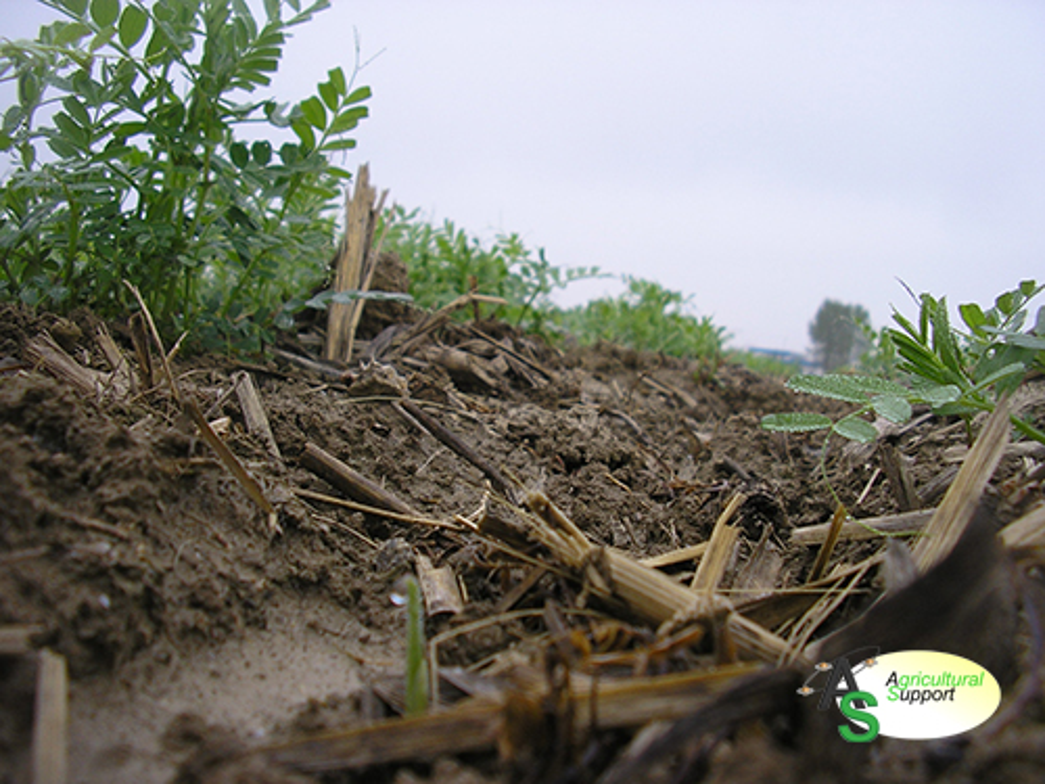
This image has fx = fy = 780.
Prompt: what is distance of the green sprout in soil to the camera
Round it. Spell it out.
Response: nineteen centimetres

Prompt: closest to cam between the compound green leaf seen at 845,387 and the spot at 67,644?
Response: the spot at 67,644

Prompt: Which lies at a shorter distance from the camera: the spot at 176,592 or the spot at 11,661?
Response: the spot at 11,661

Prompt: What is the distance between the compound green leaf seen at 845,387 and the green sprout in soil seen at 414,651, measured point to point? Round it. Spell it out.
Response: sixteen centimetres

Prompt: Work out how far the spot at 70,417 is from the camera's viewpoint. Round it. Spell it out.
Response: twenty-three centimetres

